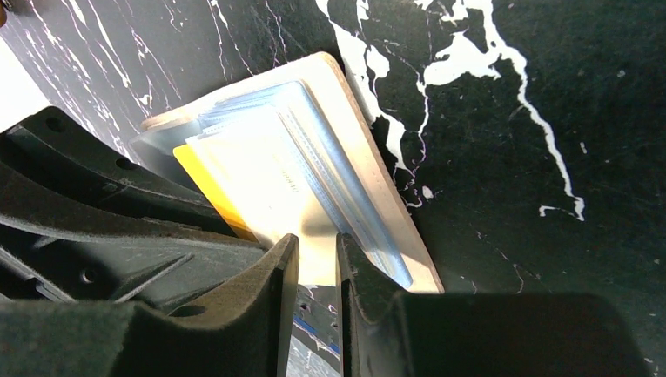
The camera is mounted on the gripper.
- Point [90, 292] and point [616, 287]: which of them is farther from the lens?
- point [90, 292]
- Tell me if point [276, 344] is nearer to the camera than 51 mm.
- no
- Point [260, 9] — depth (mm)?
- 121 mm
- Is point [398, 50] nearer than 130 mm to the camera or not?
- yes
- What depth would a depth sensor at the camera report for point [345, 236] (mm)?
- 137 mm
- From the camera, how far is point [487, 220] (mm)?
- 110 mm
